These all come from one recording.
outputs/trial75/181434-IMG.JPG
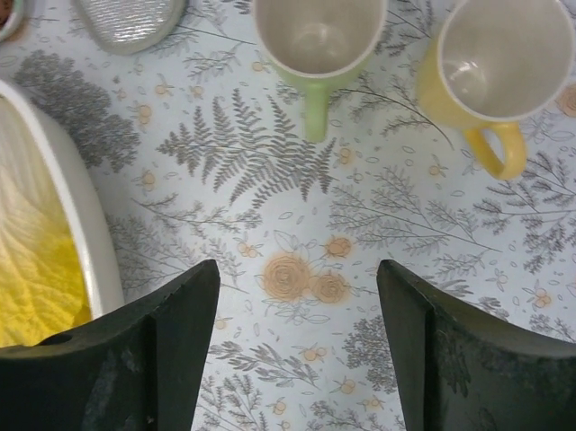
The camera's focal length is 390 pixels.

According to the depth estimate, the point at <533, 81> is 25.2cm from the camera.
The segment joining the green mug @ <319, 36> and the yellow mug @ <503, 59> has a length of 14.6cm.
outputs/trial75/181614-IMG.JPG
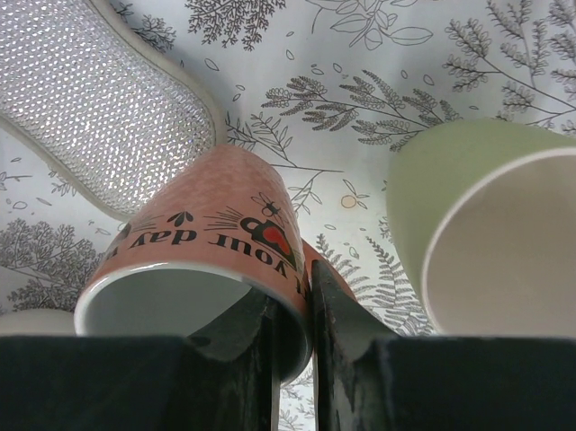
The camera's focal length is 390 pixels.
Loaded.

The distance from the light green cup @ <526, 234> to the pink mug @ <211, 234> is 14.3cm.
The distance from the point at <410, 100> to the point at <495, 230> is 7.9cm.
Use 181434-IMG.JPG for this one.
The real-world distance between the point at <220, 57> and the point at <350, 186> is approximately 15.9cm.
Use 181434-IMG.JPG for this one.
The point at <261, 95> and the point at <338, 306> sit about 20.1cm from each other.
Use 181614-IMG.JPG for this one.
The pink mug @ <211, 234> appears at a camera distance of 11.3cm.
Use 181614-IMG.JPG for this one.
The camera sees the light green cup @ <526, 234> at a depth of 17.2cm.
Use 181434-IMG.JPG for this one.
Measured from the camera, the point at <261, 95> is 34.0cm away.
